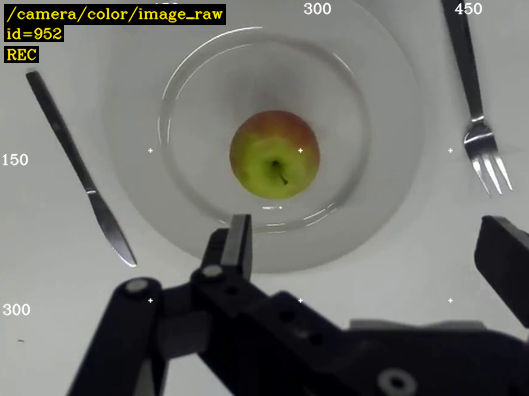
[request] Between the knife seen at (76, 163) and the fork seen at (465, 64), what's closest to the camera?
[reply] The fork
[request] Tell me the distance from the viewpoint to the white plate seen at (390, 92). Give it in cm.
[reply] 32.0 cm
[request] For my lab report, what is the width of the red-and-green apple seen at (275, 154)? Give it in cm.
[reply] 6.5 cm
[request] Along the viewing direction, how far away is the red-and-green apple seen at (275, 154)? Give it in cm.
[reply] 28.6 cm
